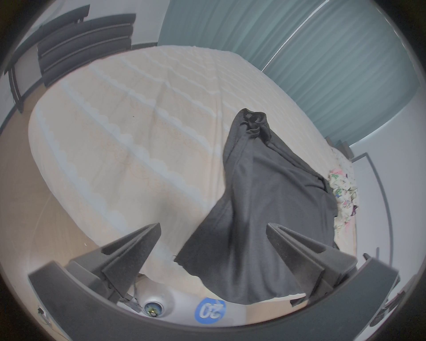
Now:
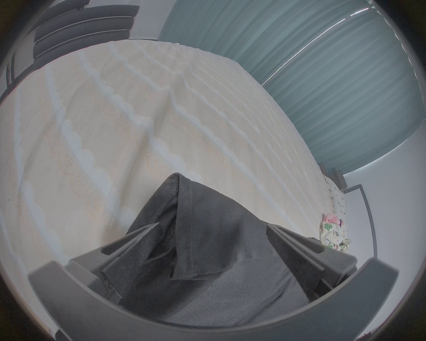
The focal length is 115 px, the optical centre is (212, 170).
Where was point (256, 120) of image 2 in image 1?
[263, 96]
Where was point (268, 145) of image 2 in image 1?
[274, 111]
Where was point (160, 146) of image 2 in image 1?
[225, 102]
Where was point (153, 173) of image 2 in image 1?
[227, 111]
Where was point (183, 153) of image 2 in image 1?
[235, 106]
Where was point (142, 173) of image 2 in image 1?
[224, 110]
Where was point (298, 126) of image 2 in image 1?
[300, 104]
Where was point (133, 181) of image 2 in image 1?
[222, 112]
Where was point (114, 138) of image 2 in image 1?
[205, 97]
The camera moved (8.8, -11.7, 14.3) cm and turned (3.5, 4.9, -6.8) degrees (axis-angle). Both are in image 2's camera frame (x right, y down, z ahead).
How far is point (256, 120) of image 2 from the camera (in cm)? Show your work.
Same point in image 1: (263, 96)
Lens distortion: too large to triangulate
Depth ≈ 32.0 cm
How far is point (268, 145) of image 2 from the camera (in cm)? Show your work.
Same point in image 1: (274, 111)
Lens distortion: too large to triangulate
Depth ≈ 29.4 cm
